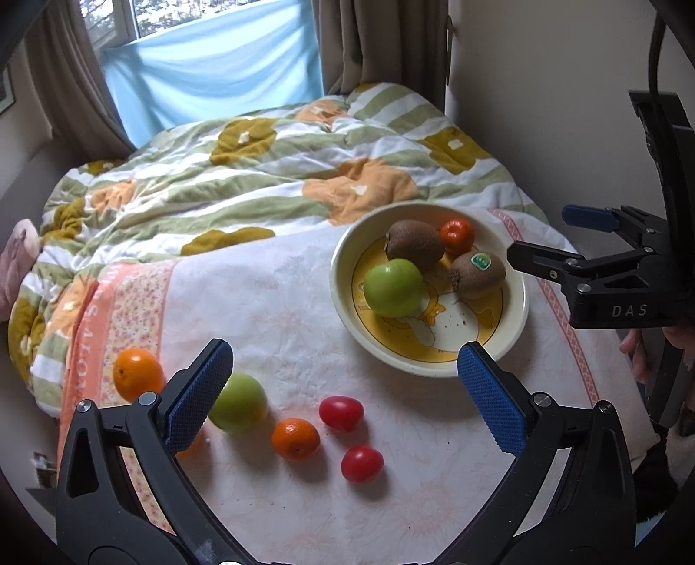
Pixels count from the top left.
Which would need a smaller patch of clear table to be put down, the red cherry tomato at (x=341, y=413) or the bowl at (x=423, y=344)?
A: the bowl B: the red cherry tomato
-> B
Scanned at equal distance, which of the bowl at (x=423, y=344) or the green apple at (x=394, y=285) would fill more pixels of a time-of-flight sensor's image?
A: the green apple B: the bowl
-> B
